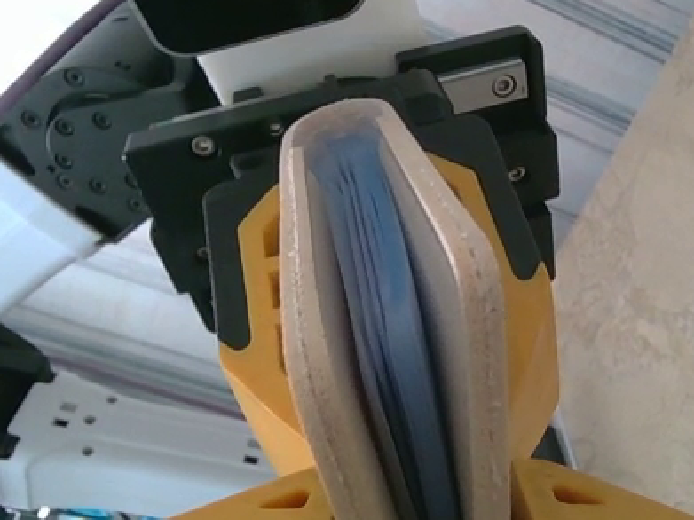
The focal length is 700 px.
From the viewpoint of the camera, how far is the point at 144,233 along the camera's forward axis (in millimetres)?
713

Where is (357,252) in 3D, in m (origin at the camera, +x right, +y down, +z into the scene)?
(0.001, -0.001, 0.081)

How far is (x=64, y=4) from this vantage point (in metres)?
0.615

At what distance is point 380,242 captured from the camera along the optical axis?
0.082 meters

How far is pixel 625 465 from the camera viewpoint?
0.420 meters

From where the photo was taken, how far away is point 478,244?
0.068 m

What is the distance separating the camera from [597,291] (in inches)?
20.84

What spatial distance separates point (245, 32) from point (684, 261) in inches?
14.71

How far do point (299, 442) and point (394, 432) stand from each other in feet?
0.152

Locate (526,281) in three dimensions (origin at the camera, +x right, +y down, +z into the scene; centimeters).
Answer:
(3.1, 0.4, 12.0)

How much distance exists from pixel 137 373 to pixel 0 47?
1.172ft

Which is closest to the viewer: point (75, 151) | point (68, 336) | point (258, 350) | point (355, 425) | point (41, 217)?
point (355, 425)

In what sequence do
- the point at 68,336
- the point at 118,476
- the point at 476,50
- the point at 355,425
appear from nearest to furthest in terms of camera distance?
the point at 355,425 < the point at 476,50 < the point at 118,476 < the point at 68,336

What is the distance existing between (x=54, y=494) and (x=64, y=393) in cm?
5.4

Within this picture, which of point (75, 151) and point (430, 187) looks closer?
point (430, 187)

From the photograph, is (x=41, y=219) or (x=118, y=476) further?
(x=118, y=476)

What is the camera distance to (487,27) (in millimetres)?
583

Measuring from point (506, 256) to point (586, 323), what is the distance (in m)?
0.440

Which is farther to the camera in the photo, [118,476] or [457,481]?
[118,476]

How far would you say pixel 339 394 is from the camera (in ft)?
0.207

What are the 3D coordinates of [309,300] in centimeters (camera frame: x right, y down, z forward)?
(-0.3, 0.4, 7.0)

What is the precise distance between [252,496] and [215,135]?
8.9 cm

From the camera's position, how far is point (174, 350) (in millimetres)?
783
